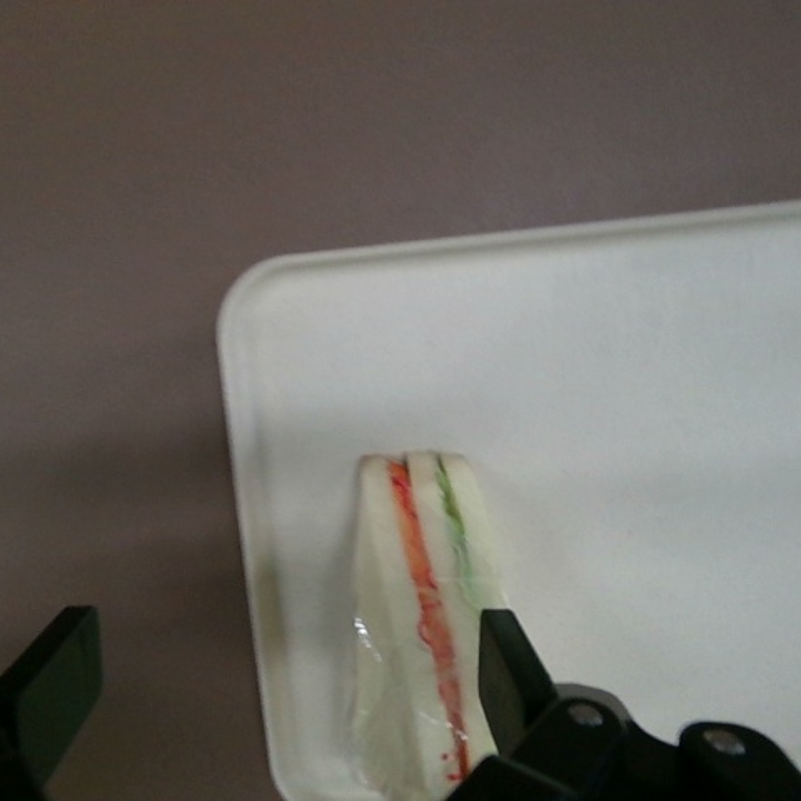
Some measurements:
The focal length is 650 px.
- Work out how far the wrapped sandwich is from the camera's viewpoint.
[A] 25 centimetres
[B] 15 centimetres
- [A] 25 centimetres
